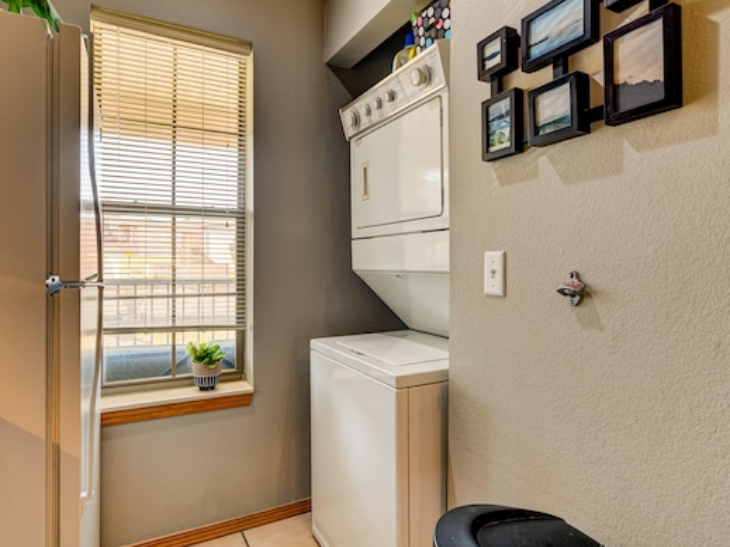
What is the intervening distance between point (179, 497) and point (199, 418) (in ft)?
1.14

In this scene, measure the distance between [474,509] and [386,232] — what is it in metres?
1.13

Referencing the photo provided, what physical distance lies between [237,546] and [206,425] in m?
0.54

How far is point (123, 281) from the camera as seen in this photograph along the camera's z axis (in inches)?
79.3

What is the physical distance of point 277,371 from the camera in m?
2.26

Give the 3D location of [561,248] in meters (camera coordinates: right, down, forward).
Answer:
(0.47, -0.06, 1.07)

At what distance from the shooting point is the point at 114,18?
1942 millimetres

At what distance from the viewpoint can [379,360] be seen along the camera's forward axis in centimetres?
160

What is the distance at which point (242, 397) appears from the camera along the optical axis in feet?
7.06

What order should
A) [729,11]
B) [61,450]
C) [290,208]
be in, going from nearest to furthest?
1. [729,11]
2. [61,450]
3. [290,208]

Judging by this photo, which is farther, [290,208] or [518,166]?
[290,208]

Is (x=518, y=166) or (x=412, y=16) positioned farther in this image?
(x=412, y=16)

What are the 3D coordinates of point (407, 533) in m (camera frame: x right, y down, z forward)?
(0.13, 0.80, 1.42)

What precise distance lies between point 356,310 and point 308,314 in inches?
10.9

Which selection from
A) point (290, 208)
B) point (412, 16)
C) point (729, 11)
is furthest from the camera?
point (290, 208)

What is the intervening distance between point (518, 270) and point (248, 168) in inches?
60.0

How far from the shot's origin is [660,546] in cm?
89

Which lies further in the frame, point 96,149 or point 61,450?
point 96,149

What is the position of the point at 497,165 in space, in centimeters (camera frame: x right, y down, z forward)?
(37, -30, 125)

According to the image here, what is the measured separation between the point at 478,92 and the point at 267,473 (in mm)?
1939

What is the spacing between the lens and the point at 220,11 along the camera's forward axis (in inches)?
82.8

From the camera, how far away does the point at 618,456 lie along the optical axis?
0.96 metres

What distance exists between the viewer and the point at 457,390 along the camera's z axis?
1.41m
